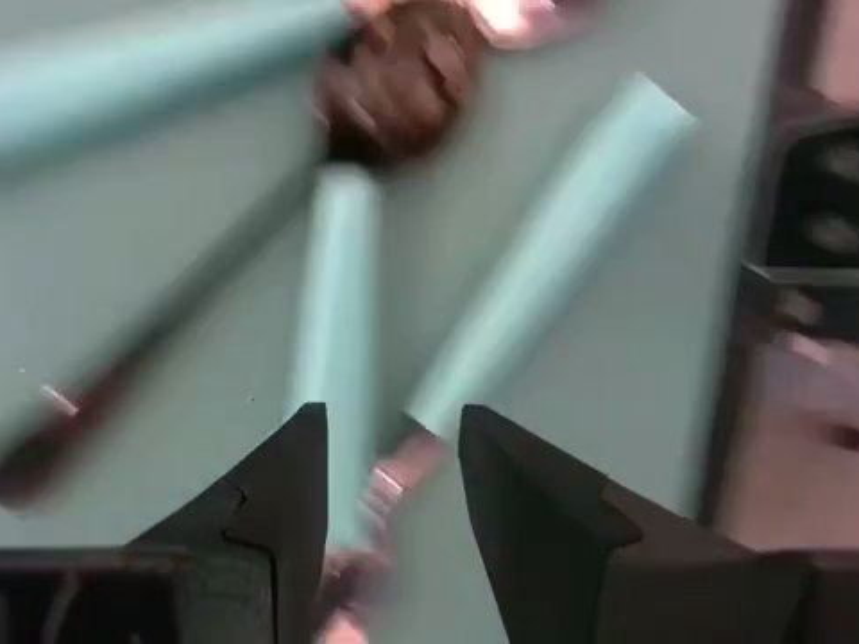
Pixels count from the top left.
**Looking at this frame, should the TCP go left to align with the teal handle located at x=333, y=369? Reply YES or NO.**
YES

